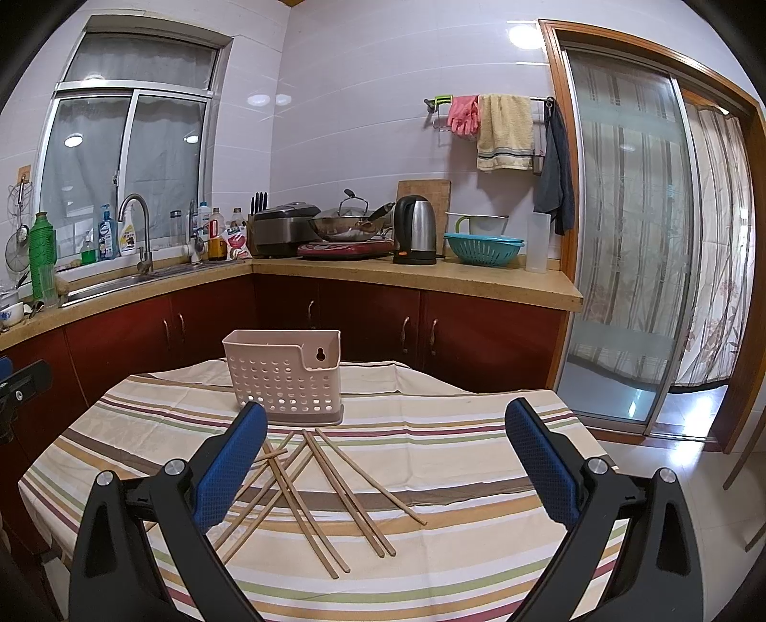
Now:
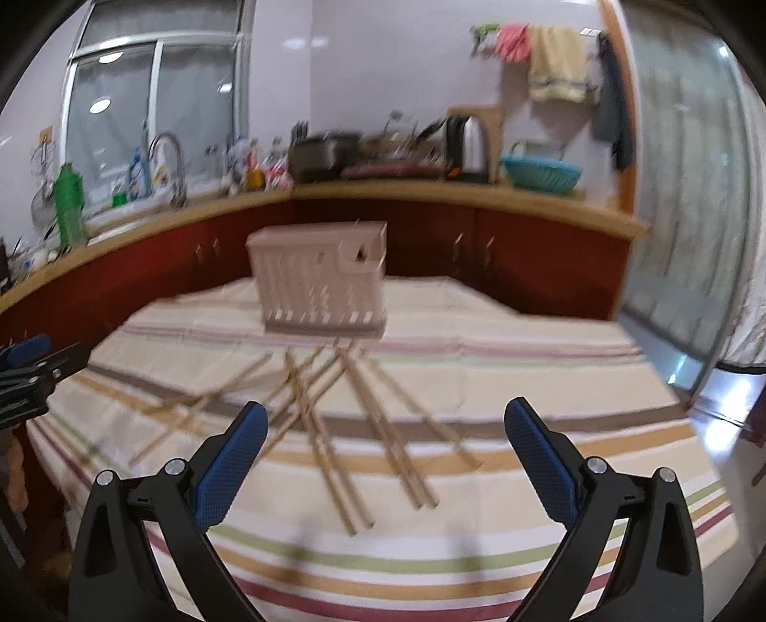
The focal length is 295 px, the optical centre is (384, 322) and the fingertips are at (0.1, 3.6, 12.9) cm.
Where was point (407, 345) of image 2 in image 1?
[362, 429]
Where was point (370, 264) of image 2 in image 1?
[328, 363]
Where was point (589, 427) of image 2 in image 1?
[518, 487]
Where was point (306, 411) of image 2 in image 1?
[286, 489]
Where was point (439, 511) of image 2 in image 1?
[397, 559]
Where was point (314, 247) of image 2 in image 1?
[280, 348]
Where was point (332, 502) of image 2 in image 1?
[315, 556]
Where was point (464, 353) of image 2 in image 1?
[410, 434]
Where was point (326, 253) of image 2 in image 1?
[291, 353]
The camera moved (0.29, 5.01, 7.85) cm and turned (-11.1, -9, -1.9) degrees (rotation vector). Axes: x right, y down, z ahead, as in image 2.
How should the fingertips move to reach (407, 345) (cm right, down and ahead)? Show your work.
Same point in image 1: (362, 429)
Lens distortion: too large to triangulate
Depth by eye ≈ 39.7 cm
Right of the camera = (x - centre x) * depth / focal length = (407 - 384) * 39.7 / 295 = 3.1 cm
Down from the camera = (y - centre y) * depth / focal length = (345 - 322) * 39.7 / 295 = 3.1 cm
From the fingertips = (right, down, depth) - fingertips = (3.1, 3.1, 39.7) - (0.1, 3.6, 12.9) = (3.0, -0.5, 26.8) cm
If I closed now, would that point be between the fingertips? no
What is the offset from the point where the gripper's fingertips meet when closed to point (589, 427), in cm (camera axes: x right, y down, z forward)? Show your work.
Same point in image 1: (518, 487)
Lens distortion: too large to triangulate
Depth by eye ≈ 24.4 cm
Right of the camera ≈ 21.9 cm
Down from the camera ≈ 11.3 cm
From the fingertips = (right, down, depth) - fingertips = (21.9, 11.3, 24.4) - (0.1, 3.6, 12.9) = (21.8, 7.7, 11.5) cm
If I closed now, would that point be between the fingertips? no
